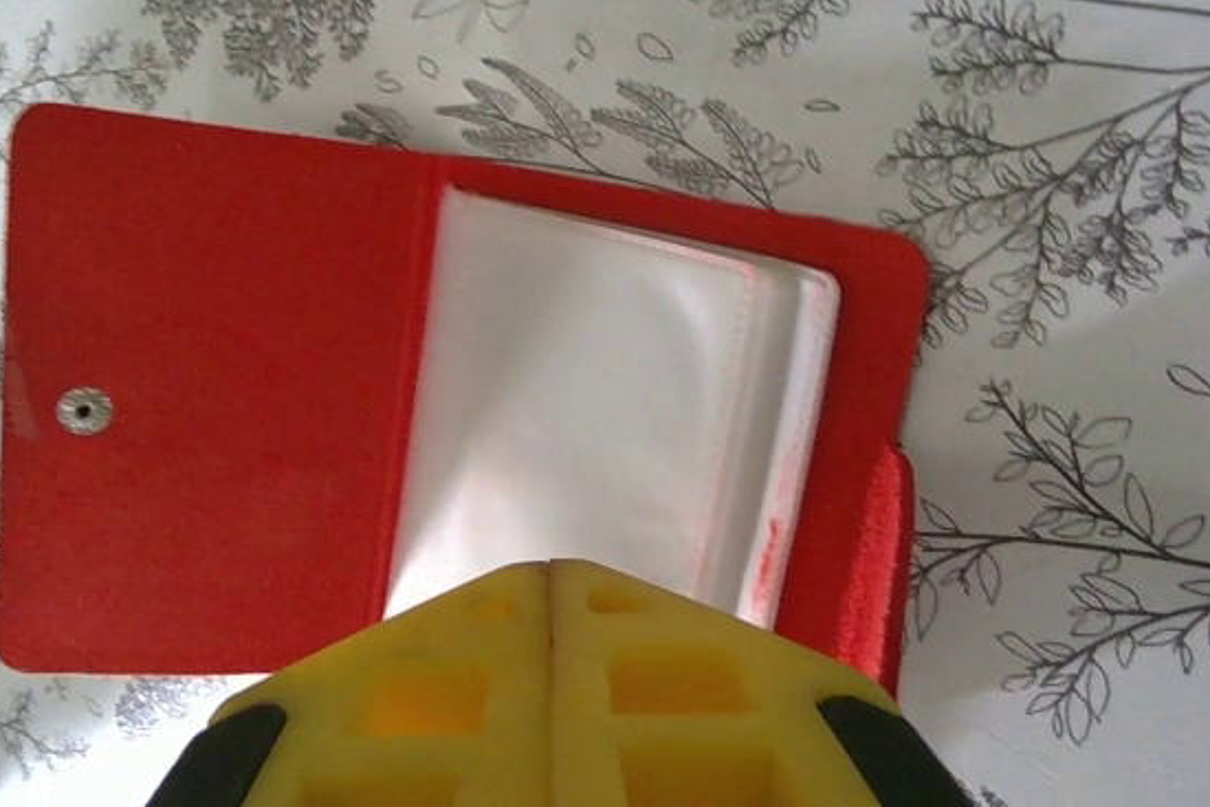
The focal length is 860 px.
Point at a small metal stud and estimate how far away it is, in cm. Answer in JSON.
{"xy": [84, 410], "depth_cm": 15.4}
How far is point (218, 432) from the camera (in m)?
0.158
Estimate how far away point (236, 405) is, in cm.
15.7
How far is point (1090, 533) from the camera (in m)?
0.111
